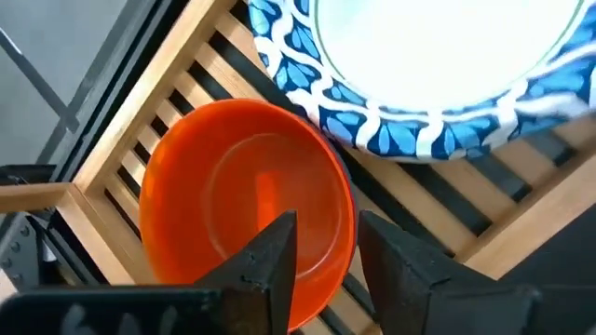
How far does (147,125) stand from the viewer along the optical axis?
242 millimetres

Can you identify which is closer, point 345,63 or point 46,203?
point 345,63

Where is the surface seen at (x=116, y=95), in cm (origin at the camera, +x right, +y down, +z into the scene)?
(-14.8, -6.1, 24.2)

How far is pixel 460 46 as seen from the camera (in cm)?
16.0

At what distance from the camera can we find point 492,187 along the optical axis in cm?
16.8

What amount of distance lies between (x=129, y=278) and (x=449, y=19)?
0.27m

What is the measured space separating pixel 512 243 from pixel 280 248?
15.1cm

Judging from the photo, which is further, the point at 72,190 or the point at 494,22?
the point at 72,190

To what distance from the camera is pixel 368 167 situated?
18.9cm

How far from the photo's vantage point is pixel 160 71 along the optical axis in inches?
8.68

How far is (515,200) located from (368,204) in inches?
3.16

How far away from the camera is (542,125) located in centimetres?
11.3

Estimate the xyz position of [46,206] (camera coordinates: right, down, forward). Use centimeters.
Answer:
(-20.1, 2.8, 23.5)

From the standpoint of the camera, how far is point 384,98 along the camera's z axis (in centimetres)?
17.6

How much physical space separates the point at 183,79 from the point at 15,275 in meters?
0.25

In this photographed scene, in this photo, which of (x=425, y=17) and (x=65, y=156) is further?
(x=65, y=156)

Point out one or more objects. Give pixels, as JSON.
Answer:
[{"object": "red bowl", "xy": [233, 186]}]

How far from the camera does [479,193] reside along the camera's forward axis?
0.558 ft
